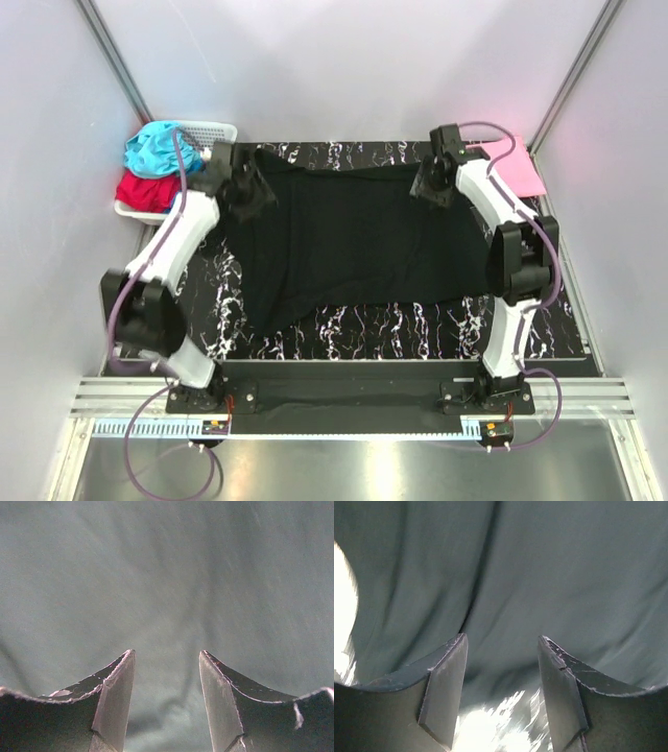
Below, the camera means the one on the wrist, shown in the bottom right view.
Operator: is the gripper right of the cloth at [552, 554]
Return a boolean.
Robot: False
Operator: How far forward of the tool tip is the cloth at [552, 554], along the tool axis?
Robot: 19.7 cm
